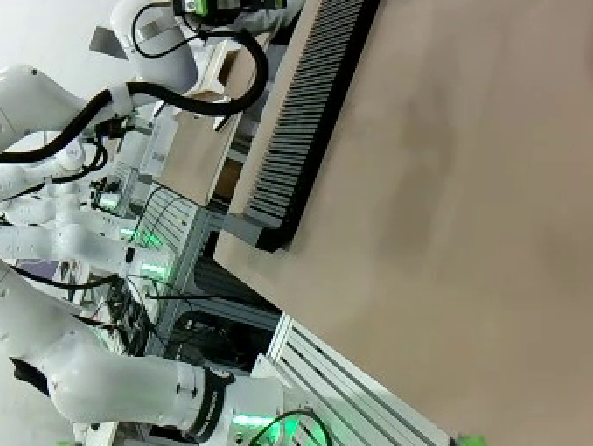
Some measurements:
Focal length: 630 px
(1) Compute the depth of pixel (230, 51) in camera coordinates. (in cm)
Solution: 231.2 cm
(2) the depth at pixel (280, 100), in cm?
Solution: 111.0 cm
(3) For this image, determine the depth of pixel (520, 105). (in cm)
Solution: 53.3 cm
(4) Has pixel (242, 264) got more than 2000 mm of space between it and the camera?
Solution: No
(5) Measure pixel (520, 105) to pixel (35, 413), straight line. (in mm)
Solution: 5533 mm
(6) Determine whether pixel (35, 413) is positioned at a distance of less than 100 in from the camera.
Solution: No
